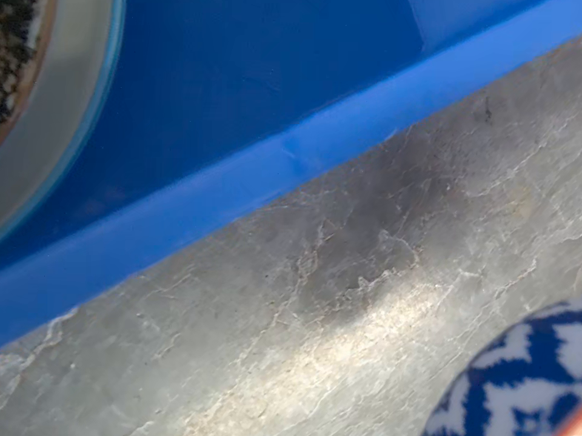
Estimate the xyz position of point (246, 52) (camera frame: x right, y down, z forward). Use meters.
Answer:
(-0.015, -0.062, 0.185)

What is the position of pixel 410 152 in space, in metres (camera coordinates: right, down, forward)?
(0.061, -0.031, 0.204)

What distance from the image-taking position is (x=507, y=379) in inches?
2.49

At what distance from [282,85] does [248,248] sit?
68 mm

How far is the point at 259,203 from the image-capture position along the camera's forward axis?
0.322ft

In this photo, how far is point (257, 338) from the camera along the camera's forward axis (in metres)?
0.202

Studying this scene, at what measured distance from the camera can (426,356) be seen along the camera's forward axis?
21.5 centimetres

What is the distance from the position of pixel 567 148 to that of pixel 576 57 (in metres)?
0.048

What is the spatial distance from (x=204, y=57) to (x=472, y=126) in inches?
5.10

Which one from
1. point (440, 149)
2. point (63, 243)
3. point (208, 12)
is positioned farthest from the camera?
point (440, 149)

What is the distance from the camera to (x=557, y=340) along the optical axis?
0.063 metres

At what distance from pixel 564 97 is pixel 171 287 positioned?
0.227 metres

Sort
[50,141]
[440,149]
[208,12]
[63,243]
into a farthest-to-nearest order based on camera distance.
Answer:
1. [440,149]
2. [208,12]
3. [50,141]
4. [63,243]

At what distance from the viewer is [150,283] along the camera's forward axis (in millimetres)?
194

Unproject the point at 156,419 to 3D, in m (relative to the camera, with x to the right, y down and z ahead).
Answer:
(-0.057, 0.085, 0.199)

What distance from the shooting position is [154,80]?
182 mm

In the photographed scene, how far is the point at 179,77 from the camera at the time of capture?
183 mm

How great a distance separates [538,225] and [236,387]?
0.186 meters

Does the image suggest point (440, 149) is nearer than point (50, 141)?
No

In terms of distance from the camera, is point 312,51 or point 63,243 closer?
point 63,243

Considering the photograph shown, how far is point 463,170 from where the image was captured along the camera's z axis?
0.685 ft

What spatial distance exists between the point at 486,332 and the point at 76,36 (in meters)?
0.218

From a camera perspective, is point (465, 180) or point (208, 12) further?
point (465, 180)
